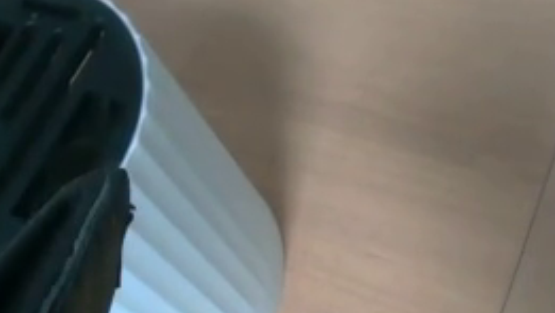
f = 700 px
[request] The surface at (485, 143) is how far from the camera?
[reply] 46.6 cm
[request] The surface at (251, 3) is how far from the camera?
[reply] 59.5 cm
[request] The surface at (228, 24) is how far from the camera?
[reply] 58.9 cm
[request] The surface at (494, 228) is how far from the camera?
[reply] 43.2 cm
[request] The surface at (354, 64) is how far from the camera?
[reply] 53.1 cm
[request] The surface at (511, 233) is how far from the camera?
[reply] 42.7 cm
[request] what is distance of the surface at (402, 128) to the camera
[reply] 48.9 cm
